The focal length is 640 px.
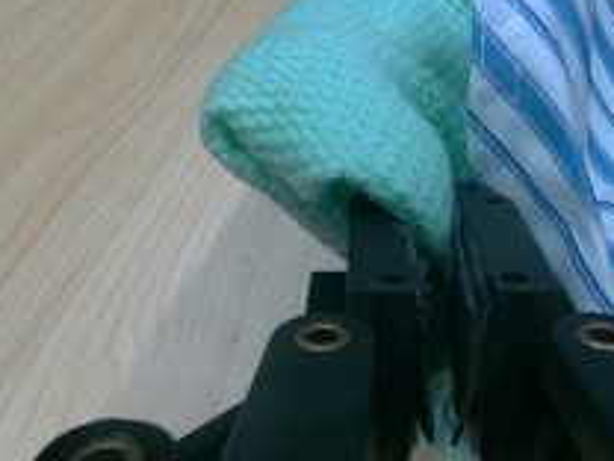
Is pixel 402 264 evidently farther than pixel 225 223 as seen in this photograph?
No

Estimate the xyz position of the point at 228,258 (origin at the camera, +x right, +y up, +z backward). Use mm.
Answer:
(-25, -9, -212)

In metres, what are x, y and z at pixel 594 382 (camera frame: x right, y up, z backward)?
(0.029, -0.016, -0.062)

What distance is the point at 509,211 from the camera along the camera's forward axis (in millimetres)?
94

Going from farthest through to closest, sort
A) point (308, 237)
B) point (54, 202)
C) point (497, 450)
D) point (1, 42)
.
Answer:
point (1, 42) → point (54, 202) → point (308, 237) → point (497, 450)

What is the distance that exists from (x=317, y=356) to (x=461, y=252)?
0.032 m

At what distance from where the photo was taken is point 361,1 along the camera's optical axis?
109 mm

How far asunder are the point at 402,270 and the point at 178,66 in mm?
197

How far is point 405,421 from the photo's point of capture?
3.24 inches

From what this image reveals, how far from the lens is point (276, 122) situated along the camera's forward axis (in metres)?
0.094

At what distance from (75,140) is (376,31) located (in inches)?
6.70

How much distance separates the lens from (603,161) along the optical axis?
11.8cm

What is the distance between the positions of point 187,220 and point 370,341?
0.158m

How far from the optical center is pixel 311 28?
0.335 ft

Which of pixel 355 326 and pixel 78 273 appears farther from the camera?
pixel 78 273

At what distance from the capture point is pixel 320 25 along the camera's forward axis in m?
0.103

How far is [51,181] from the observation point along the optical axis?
0.239 metres

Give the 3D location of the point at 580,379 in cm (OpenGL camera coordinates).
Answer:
(2.8, -1.5, -6.3)

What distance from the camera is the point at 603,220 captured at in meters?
0.115

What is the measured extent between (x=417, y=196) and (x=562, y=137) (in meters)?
0.028

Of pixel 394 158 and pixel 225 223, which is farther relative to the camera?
pixel 225 223

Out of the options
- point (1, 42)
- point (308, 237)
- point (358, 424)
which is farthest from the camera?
point (1, 42)

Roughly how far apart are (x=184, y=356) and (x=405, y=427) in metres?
0.127
